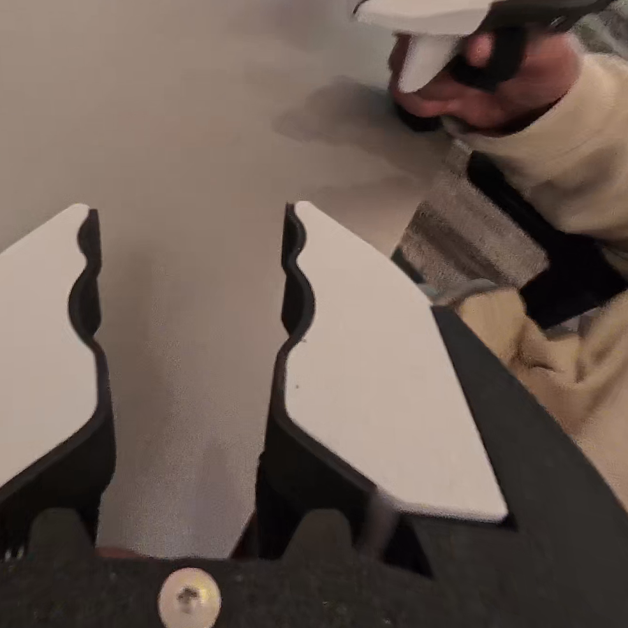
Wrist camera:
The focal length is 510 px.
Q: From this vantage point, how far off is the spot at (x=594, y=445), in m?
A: ~0.326 metres
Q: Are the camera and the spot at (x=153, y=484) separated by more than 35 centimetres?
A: no
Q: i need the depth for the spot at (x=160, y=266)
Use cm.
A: ~21.9 centimetres
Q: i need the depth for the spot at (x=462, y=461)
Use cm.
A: ~7.5 centimetres
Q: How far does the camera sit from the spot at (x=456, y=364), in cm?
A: ~8.9 centimetres
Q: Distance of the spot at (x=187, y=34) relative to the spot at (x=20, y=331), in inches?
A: ~10.4 inches
